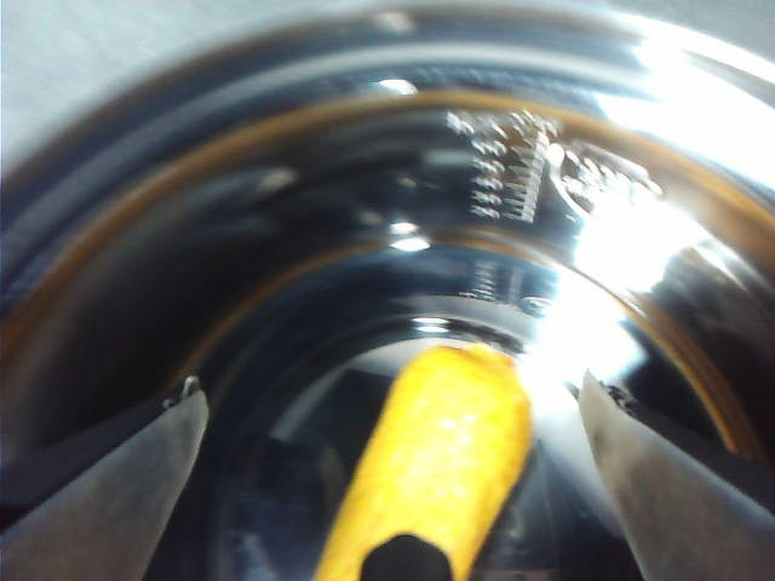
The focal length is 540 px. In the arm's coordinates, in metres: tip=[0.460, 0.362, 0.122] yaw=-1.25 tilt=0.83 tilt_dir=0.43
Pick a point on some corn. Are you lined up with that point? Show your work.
Corn: at (441, 455)
Going straight down, the gripper lands at: (402, 408)
Error right in the picture ≈ 0.012 m
Error up in the picture ≈ -0.021 m
Picture right, in the arm's axes = (cos(yaw), sin(yaw)) = (cos(-1.25), sin(-1.25)) = (0.315, -0.949)
Picture up, in the arm's axes = (-sin(yaw), cos(yaw)) = (0.949, 0.315)
Move = error right × picture right + error up × picture up = 0.012 × (0.315, -0.949) + (-0.021) × (0.949, 0.315) = (-0.016, -0.018) m
Goal = tip + move = (0.460, 0.362) + (-0.016, -0.018) = (0.444, 0.344) m
Length of the move = √((-0.016)² + (-0.018)²) = 0.024 m
Lined up (within 0.02 m)? 0.024 ≥ 0.02, so no
